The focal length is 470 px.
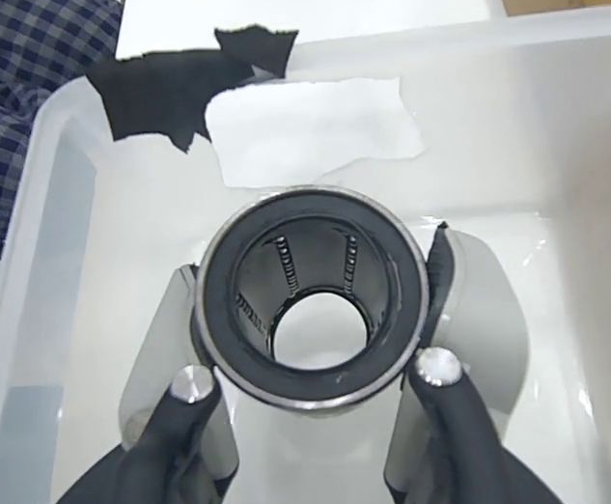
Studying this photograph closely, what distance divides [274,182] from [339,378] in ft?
0.374

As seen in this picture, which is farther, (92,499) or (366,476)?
(366,476)

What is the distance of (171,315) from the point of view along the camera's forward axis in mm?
106

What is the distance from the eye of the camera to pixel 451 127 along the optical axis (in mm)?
165

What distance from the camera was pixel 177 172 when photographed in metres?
0.184

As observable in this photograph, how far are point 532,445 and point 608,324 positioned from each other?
5.5 cm

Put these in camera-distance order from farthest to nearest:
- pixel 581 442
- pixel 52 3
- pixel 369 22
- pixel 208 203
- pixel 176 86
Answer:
pixel 52 3 > pixel 369 22 > pixel 208 203 > pixel 581 442 > pixel 176 86

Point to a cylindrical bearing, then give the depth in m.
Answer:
(232, 344), 0.099 m

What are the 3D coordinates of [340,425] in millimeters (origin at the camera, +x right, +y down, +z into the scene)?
(13, 72, 188)

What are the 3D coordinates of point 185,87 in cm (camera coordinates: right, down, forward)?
(-3.9, -5.1, 14.8)

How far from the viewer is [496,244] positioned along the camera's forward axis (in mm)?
206

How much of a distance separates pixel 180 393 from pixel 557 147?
16.5 centimetres

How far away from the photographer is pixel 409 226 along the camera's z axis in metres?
0.216

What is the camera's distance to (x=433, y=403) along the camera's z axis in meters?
0.081

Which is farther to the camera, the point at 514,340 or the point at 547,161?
the point at 547,161

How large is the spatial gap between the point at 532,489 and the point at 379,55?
0.118m

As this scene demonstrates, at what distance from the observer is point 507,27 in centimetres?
13.1

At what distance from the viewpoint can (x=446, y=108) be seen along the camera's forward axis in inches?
6.12
